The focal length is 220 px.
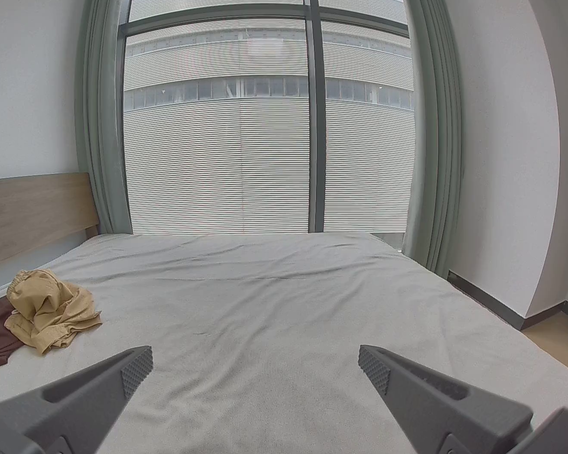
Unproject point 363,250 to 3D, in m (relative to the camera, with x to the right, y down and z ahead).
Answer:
(0.424, 0.122, 1.167)

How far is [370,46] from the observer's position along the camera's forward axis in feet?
4.480

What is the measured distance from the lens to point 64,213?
0.980 m

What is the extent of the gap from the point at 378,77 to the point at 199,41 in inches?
51.76

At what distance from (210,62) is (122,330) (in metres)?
1.699

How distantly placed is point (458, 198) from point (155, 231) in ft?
7.559

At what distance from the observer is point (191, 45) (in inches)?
50.27

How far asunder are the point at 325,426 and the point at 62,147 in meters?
1.926

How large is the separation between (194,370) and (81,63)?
2.058 m

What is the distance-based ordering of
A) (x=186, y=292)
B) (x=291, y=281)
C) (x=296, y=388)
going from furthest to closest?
(x=291, y=281) → (x=186, y=292) → (x=296, y=388)

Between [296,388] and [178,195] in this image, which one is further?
[178,195]

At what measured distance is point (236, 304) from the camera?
2.114 ft

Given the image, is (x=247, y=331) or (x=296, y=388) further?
(x=247, y=331)

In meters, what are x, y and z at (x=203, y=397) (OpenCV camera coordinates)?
(-0.141, 0.315, 0.325)

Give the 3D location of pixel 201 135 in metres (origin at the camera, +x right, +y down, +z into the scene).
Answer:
(-0.566, -0.645, 1.428)

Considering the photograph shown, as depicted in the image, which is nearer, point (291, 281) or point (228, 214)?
point (291, 281)

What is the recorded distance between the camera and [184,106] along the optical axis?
1.365 m

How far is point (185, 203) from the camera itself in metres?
1.504

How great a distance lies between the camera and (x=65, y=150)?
3.421 ft

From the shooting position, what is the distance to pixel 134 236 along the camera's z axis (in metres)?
1.310

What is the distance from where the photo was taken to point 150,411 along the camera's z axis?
0.273 metres

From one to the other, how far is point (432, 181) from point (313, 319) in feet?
4.686

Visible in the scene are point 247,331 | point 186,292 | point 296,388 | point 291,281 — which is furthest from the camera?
point 291,281
